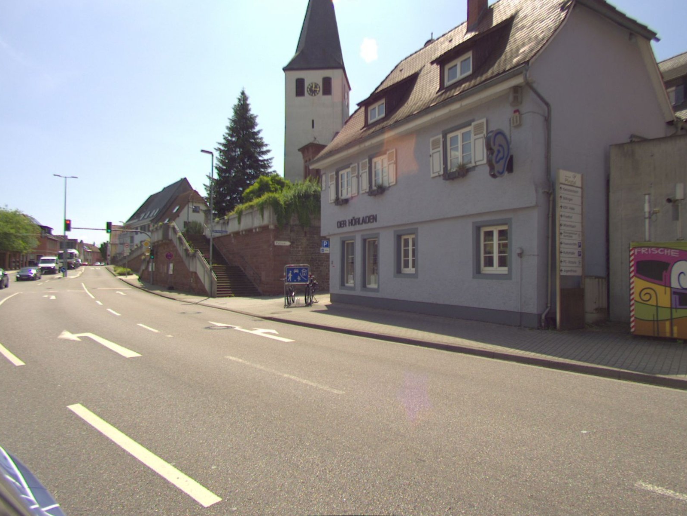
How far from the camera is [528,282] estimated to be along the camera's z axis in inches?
384

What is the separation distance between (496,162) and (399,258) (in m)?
5.10

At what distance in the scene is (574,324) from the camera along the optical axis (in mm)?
9380

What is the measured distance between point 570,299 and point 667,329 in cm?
182

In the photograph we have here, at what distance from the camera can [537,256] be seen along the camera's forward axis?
9.59 metres

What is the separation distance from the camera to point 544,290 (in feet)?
31.5

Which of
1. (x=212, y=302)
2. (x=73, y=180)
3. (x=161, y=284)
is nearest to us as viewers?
(x=212, y=302)

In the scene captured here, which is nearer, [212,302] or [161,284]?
[212,302]

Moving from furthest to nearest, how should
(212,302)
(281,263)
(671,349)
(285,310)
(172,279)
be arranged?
(172,279)
(281,263)
(212,302)
(285,310)
(671,349)

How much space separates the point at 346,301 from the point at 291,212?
10.0m

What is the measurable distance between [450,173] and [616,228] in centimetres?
440

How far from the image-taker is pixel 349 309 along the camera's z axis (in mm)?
15514

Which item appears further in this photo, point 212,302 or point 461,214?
point 212,302

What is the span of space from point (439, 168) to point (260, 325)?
22.8 feet

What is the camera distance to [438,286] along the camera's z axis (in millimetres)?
12309

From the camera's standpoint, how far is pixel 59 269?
63862 millimetres

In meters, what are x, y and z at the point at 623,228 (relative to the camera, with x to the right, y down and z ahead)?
(7.09, -0.74, 10.66)

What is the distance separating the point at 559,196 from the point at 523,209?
91 cm

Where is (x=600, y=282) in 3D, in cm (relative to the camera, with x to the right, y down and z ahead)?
(608, 56, 999)

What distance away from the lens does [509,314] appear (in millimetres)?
10181

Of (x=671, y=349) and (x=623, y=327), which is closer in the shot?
(x=671, y=349)

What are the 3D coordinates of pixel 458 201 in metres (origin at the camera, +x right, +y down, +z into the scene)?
(3.13, -1.49, 11.52)

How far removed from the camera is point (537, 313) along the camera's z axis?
950 centimetres
